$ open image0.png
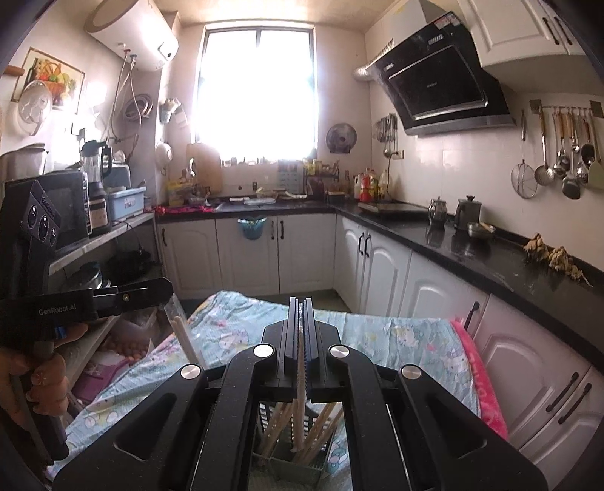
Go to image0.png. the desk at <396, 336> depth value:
0.52 m
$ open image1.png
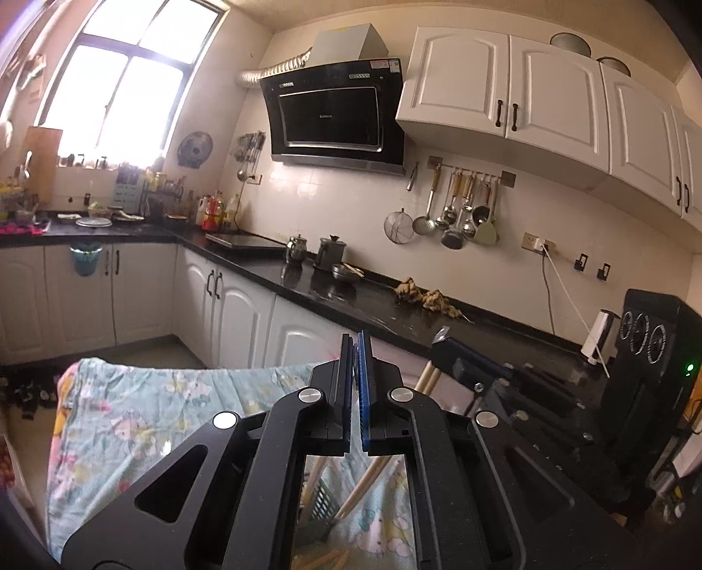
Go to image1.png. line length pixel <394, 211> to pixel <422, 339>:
0.75 m
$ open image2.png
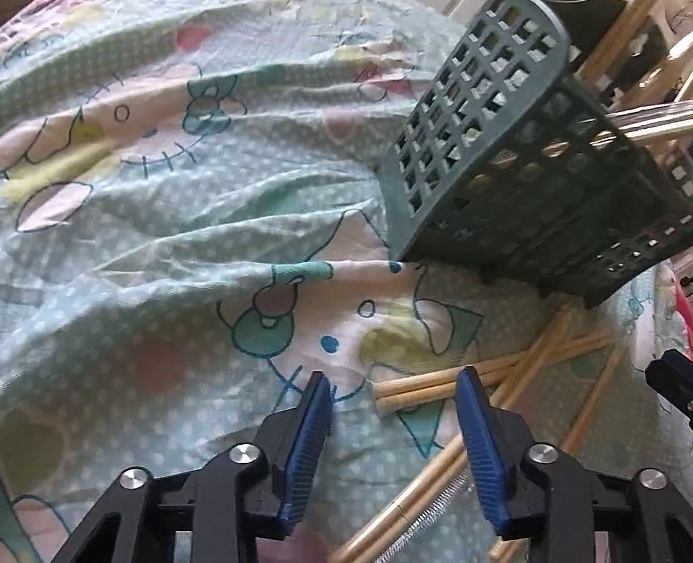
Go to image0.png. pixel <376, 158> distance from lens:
1.94 m
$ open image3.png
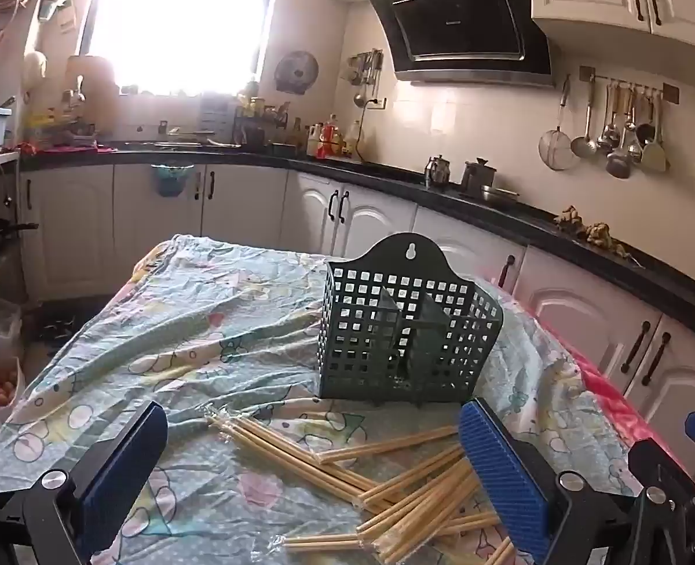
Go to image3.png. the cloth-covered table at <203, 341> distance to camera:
0.39 m
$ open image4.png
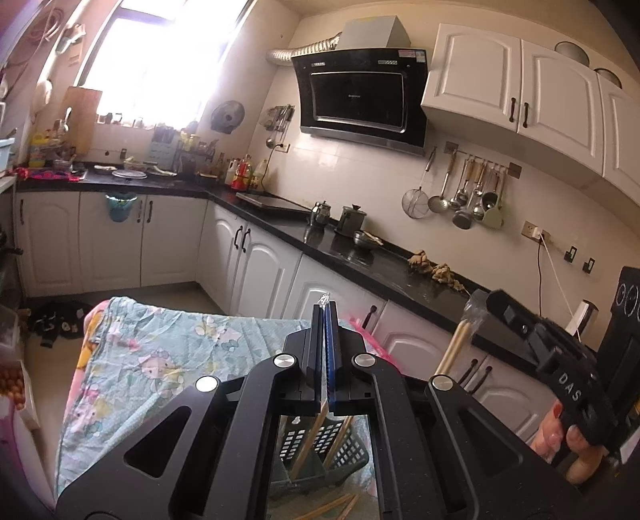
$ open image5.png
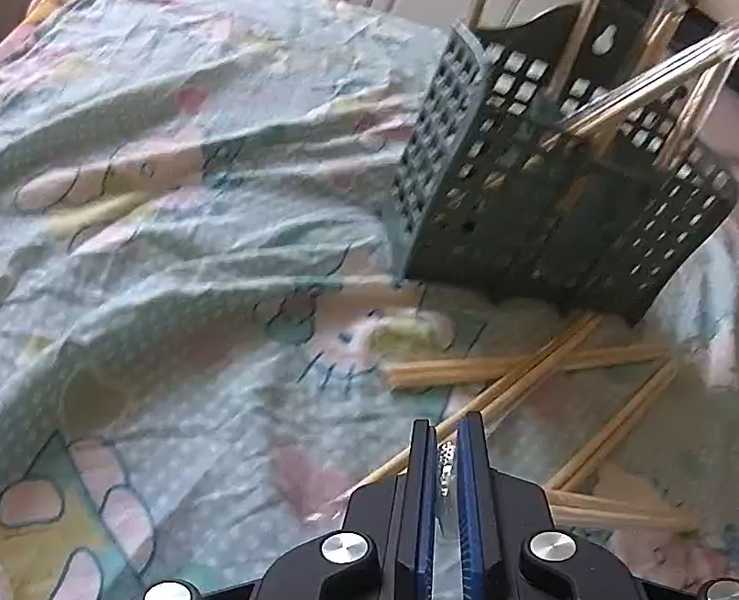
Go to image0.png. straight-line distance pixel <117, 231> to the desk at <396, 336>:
1.19 m
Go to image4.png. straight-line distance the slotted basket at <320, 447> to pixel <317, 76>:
1.69 m
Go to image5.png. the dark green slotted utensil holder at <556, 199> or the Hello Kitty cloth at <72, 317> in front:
the Hello Kitty cloth
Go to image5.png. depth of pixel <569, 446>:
0.24 m
